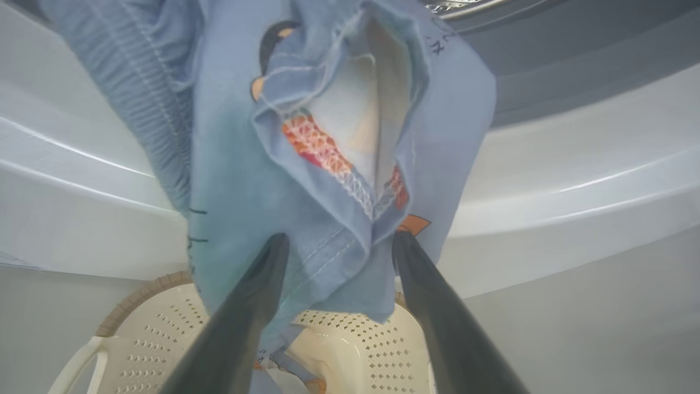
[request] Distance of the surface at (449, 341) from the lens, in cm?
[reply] 6.4
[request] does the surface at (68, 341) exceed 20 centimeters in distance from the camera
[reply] yes
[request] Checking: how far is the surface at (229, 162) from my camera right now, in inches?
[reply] 3.3
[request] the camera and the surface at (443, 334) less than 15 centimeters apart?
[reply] yes
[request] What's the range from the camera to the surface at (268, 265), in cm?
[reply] 8.6
